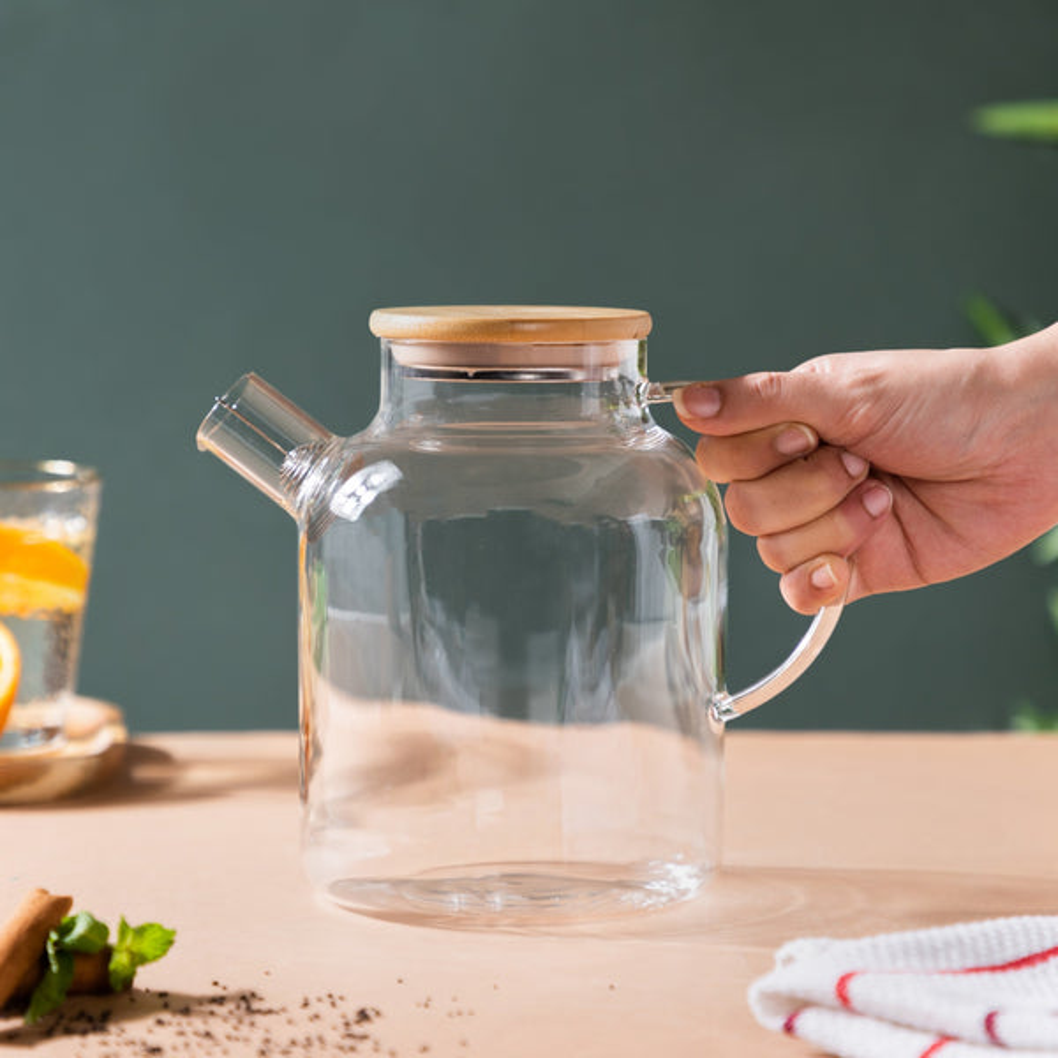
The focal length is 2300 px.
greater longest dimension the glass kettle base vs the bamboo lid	the glass kettle base
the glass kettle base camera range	76.6 centimeters
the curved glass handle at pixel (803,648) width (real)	5.8 centimeters
